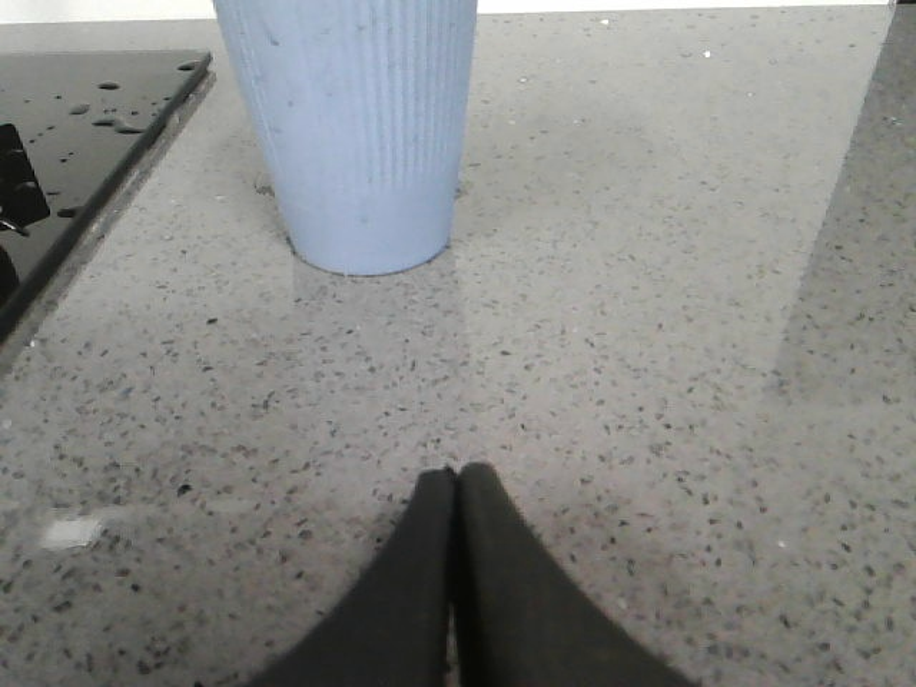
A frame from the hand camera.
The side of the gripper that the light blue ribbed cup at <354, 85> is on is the left.
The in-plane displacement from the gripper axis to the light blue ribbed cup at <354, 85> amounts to 1.1 inches left and 2.6 inches up.
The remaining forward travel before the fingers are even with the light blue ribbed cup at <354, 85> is 3.8 inches.
